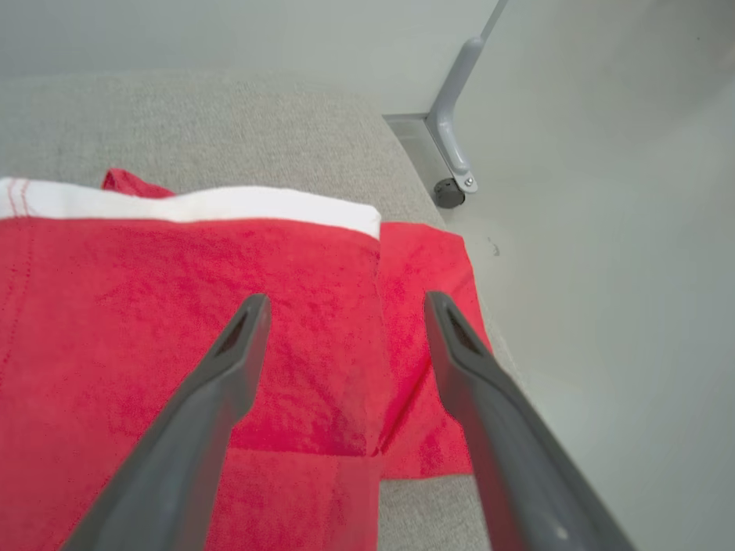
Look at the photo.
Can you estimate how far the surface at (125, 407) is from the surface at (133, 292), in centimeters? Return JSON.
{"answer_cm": 4.5}
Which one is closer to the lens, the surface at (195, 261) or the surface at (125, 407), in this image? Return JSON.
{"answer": "surface at (125, 407)"}
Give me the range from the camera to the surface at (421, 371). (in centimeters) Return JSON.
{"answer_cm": 20.5}
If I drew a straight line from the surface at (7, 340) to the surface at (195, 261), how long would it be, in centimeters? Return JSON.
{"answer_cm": 7.4}
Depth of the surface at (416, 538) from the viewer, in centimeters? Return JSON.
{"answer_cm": 19.1}
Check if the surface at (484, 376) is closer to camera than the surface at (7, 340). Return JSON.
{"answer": true}
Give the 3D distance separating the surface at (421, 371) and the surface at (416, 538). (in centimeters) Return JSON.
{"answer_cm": 8.1}
